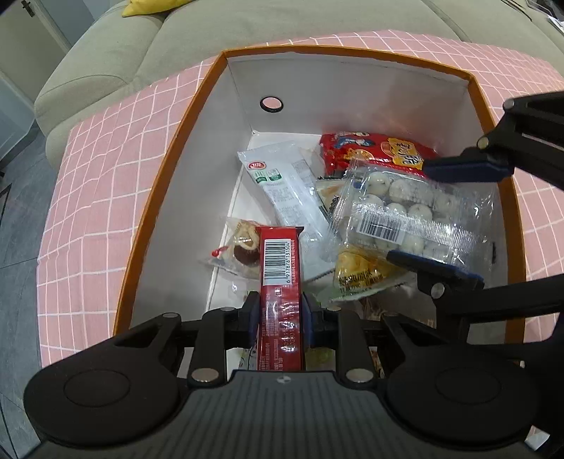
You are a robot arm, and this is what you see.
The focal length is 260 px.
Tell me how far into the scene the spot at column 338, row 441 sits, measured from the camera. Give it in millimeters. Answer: About 39 mm.
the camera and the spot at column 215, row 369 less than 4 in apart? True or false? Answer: True.
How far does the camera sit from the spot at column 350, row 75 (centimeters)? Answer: About 18.5 cm.
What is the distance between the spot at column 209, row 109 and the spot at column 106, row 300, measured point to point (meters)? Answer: About 0.223 m.
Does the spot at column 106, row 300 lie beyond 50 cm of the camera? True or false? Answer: False.
